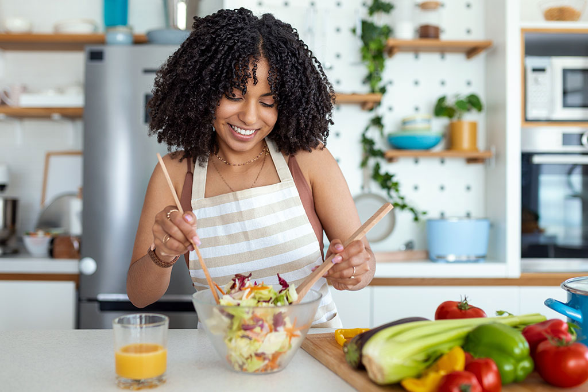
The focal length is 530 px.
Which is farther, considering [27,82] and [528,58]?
[27,82]

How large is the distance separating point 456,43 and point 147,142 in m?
1.54

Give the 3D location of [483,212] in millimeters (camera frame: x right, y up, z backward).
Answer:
(998, -88, -2797)

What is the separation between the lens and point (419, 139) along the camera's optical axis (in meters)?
2.60

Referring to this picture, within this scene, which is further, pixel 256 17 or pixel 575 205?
pixel 575 205

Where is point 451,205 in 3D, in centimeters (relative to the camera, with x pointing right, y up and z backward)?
(84, -5, -282)

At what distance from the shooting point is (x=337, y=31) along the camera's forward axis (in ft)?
9.21

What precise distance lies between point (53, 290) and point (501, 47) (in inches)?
94.0

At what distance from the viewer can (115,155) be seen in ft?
7.91

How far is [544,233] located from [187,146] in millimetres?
1788

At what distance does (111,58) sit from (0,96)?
2.50 ft

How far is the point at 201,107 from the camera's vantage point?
1289 mm

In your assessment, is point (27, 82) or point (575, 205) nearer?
point (575, 205)

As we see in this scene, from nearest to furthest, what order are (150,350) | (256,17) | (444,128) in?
(150,350), (256,17), (444,128)

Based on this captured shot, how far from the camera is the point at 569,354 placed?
0.77 metres

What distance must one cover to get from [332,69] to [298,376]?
2165 mm

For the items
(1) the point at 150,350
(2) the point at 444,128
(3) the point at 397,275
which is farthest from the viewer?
(2) the point at 444,128

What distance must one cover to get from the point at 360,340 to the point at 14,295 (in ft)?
6.90

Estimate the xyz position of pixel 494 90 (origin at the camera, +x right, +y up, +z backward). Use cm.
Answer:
(101, 53, -267)

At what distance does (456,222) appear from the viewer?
2439 mm

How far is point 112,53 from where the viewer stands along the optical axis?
2.44 metres

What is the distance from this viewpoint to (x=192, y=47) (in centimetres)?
128

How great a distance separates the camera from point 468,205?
2814 millimetres
